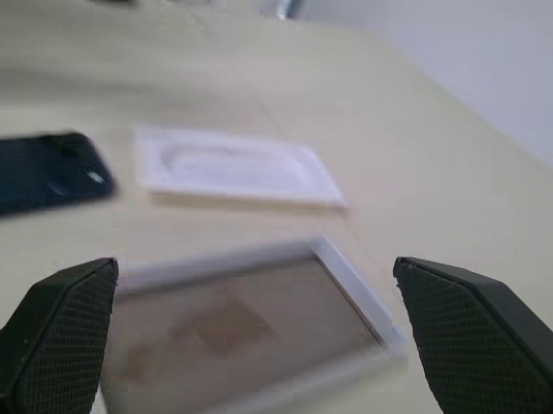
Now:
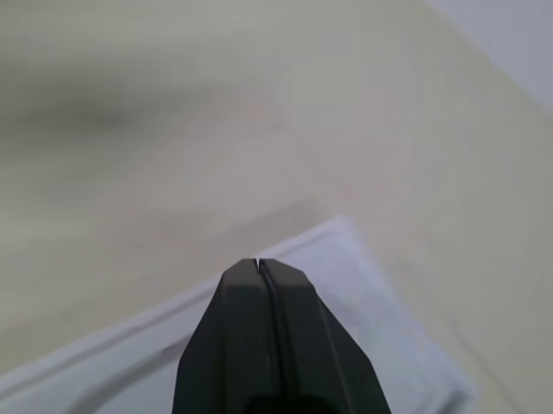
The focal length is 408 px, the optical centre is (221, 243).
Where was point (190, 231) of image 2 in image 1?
[231, 240]
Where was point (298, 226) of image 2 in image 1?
[301, 247]
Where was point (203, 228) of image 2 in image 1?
[240, 239]
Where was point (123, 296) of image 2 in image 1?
[186, 261]
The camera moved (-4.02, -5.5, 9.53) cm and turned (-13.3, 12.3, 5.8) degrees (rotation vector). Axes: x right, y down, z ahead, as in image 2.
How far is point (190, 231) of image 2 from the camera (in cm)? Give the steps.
In image 1: (231, 240)
Lens distortion: small
With the camera's turn undone = (231, 240) rotated by (13.3, -12.3, -5.8) degrees = (136, 146)
Parallax in y = 146 - 231 = -85 px
Pixels from centre = 146 - 243 = -97 px
Depth = (focal length * move down - pixels from centre * move ahead) / parallax = (408 * (-5.5) - (-97) * 9.53) / (-85) = (-2244 - (-924.41)) / (-85) = -1319.59 / (-85) = 15.5 cm
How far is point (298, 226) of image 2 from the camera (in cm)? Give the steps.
In image 1: (301, 247)
Lens distortion: small
With the camera's turn undone = (301, 247) rotated by (13.3, -12.3, -5.8) degrees = (208, 148)
Parallax in x = 208 - 298 = -90 px
Pixels from centre = 208 - 221 = -13 px
Depth = (focal length * move right - pixels from centre * move ahead) / parallax = (408 * (-4.02) - (-13) * 9.53) / (-90) = (-1640.16 - (-123.89)) / (-90) = -1516.27 / (-90) = 16.8 cm
